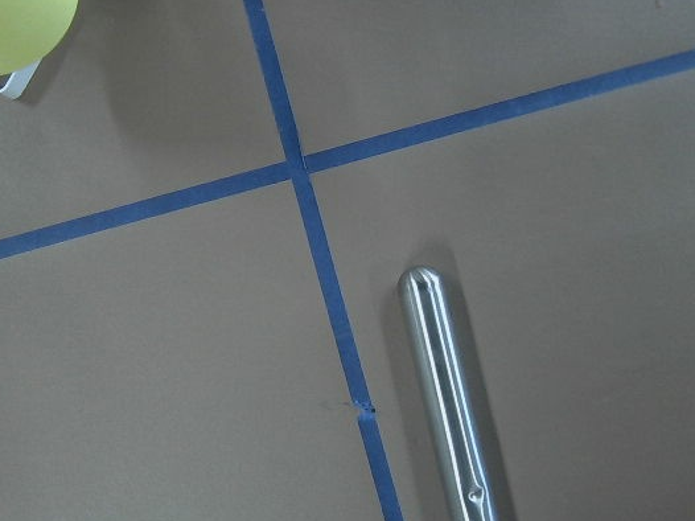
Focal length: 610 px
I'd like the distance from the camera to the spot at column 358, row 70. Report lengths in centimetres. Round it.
around 33 cm
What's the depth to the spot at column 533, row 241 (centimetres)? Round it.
around 33 cm
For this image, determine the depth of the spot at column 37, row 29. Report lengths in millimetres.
around 242 mm
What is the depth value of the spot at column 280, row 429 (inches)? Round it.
around 13 in
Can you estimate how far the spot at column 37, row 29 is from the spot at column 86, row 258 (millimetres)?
around 127 mm
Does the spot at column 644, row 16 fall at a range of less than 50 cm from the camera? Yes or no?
yes
